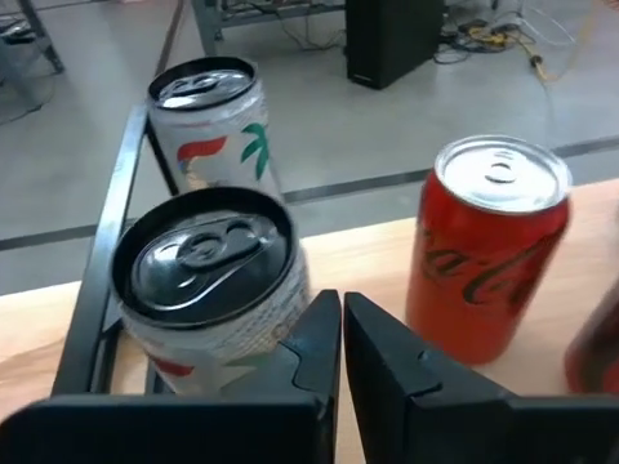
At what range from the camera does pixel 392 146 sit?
195.0 centimetres

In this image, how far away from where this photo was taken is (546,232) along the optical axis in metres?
0.169

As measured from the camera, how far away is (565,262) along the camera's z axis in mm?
298

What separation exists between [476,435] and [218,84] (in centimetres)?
19.0

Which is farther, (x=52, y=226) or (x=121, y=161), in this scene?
(x=52, y=226)

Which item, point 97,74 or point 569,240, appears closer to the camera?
point 569,240

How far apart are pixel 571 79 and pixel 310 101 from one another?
139.9cm

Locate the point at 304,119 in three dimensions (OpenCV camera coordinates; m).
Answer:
(-0.024, -0.590, 2.194)

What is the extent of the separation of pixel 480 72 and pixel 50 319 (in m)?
2.537

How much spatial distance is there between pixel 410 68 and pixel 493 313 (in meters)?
2.524

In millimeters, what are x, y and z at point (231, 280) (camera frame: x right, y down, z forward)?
(-23, 14, 124)

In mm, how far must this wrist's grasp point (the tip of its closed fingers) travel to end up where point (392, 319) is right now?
25

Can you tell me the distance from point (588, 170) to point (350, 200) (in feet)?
3.214

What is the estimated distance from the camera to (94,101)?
259.3 cm

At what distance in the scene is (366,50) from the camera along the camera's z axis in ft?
7.320

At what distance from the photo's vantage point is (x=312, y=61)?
105.56 inches

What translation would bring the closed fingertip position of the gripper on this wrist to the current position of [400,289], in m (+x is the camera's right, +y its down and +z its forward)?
(0.055, 0.020, 0.183)

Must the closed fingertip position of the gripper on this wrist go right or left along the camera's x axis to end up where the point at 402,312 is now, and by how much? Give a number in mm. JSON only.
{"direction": "right", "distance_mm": 54}

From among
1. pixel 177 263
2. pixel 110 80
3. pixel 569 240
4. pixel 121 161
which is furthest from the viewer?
pixel 110 80

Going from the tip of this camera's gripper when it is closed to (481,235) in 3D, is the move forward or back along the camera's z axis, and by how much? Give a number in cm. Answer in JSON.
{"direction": "forward", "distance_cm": 6.2}

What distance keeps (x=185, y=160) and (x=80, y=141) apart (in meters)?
2.430

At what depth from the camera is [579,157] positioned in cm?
177.2

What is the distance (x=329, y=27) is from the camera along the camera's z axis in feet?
9.843

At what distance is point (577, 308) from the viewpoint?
27.0 centimetres

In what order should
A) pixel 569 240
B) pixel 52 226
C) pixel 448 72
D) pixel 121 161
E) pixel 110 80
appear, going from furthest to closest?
1. pixel 110 80
2. pixel 448 72
3. pixel 52 226
4. pixel 569 240
5. pixel 121 161

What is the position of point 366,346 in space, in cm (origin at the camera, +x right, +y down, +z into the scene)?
(1.1, 2.2, 7.9)

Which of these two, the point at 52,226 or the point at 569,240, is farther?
the point at 52,226
